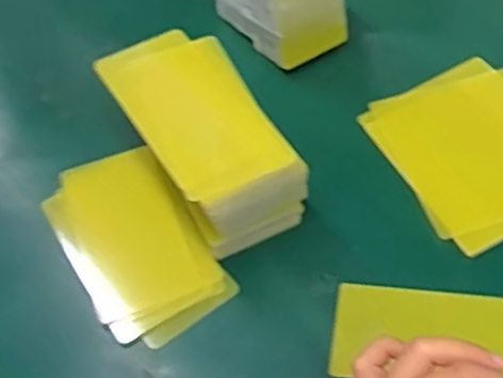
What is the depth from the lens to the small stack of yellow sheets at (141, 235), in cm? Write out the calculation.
Edge pixels: (76, 166), (184, 331)
Real size across the view ≈ 14.0 cm
Size in the image = sqrt((184 - 76)^2 + (331 - 166)^2) = 197 px
Focal length ≈ 670 px
Distance = focal length * real size / size in the image = 670 * 14.0 / 197 = 47.6 cm
